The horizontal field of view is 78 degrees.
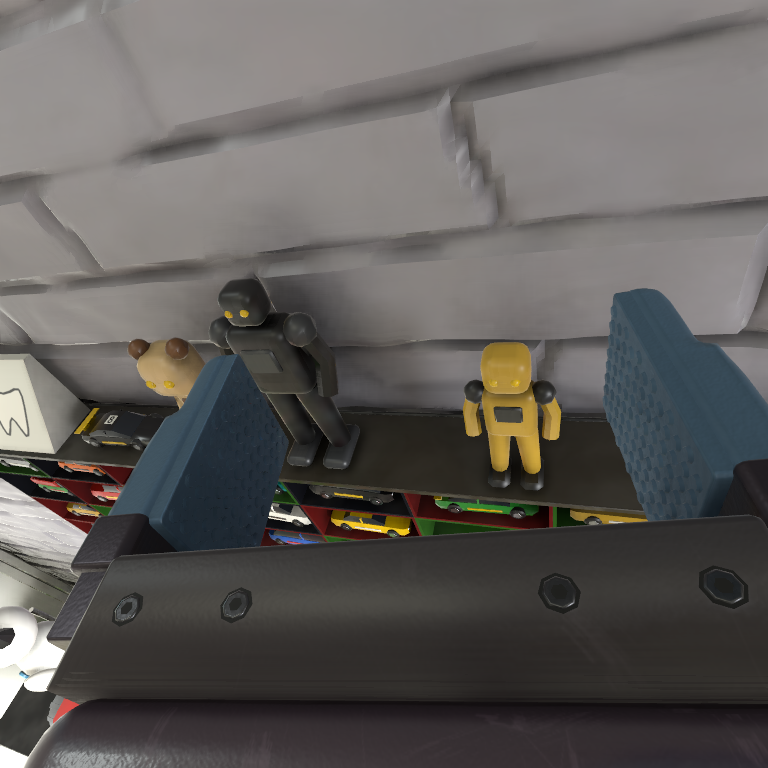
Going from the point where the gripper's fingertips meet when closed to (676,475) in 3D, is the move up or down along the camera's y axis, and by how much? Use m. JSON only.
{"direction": "down", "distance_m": 0.018}

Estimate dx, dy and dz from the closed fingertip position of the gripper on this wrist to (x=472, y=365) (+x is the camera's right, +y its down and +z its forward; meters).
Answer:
(0.045, -0.010, 0.169)

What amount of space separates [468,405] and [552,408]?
4.2 centimetres

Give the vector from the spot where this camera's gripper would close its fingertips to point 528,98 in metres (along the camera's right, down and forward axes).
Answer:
(0.045, -0.109, 0.051)

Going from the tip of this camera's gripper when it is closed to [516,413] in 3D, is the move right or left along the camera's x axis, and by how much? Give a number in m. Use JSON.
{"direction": "right", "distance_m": 0.055}

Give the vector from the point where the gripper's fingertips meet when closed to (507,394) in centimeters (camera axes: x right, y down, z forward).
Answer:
(5.0, 0.6, 10.2)

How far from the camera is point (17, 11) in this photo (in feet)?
0.680

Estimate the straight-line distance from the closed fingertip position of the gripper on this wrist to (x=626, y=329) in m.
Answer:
0.052

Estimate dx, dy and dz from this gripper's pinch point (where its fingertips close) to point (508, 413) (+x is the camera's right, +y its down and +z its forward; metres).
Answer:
(0.051, 0.016, 0.106)

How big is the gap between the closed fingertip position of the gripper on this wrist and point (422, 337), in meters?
0.159

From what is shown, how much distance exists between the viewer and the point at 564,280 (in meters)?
0.234

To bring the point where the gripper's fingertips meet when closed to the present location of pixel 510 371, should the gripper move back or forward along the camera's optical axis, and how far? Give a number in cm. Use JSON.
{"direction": "forward", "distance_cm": 8.4}

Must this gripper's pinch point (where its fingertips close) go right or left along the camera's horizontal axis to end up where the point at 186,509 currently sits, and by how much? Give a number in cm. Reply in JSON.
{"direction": "left", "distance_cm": 5.2}

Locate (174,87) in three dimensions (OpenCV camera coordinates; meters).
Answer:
(-0.094, -0.133, 0.212)

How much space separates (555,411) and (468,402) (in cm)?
4.3

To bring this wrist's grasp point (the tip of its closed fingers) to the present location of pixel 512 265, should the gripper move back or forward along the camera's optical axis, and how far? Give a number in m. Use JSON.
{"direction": "forward", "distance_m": 0.104}

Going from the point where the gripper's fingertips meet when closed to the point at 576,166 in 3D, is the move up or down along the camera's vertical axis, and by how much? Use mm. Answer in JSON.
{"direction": "up", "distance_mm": 89}

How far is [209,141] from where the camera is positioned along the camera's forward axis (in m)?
0.232

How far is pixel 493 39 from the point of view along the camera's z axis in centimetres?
17.1

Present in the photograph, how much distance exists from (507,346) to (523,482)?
0.099 metres
